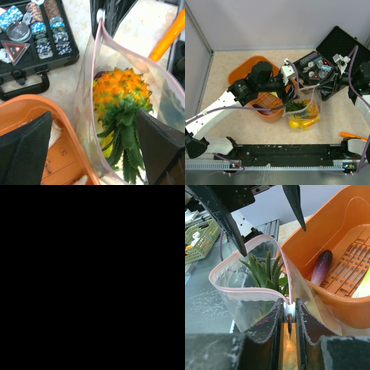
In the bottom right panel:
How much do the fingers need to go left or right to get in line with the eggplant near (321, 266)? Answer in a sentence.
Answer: It's 8.1 cm right.
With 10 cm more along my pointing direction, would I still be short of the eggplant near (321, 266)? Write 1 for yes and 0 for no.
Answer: 1
